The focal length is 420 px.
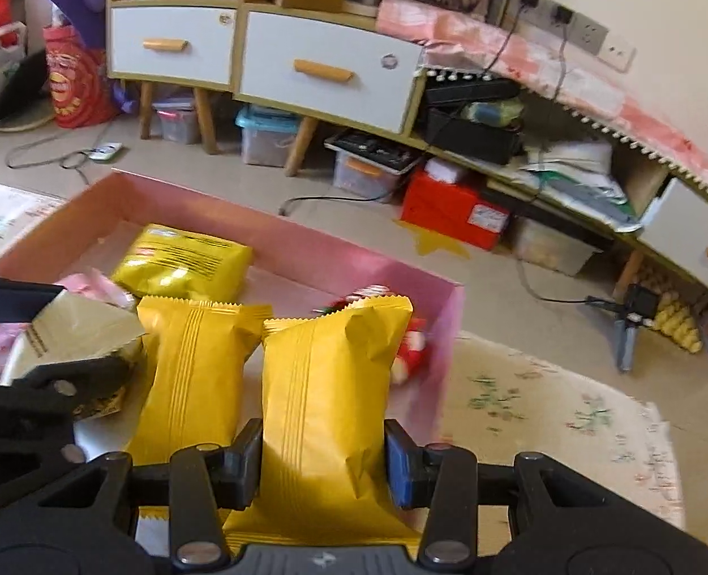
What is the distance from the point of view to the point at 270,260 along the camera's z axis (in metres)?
0.26

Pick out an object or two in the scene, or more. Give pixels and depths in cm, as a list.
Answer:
- yellow packet (326, 395): 12.2 cm

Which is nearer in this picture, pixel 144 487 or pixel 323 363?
pixel 144 487

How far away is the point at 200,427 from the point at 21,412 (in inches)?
3.10

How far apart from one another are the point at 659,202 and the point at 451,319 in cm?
77.0

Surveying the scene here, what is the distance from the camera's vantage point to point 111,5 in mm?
714

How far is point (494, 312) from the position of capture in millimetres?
785

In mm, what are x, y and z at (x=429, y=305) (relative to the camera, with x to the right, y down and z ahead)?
(44, 10, 243)

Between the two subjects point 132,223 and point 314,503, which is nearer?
point 314,503

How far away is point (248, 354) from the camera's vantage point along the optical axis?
0.19 metres

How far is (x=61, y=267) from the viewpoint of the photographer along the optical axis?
0.23 meters

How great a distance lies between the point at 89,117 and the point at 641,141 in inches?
55.03

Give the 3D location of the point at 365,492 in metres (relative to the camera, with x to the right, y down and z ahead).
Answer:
(0.004, 0.055, 0.105)

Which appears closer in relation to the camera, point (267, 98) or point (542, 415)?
point (542, 415)

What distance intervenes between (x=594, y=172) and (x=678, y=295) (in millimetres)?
555

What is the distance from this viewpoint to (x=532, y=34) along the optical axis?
79.4cm

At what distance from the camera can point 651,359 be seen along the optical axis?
0.81m

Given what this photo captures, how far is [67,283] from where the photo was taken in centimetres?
19.1
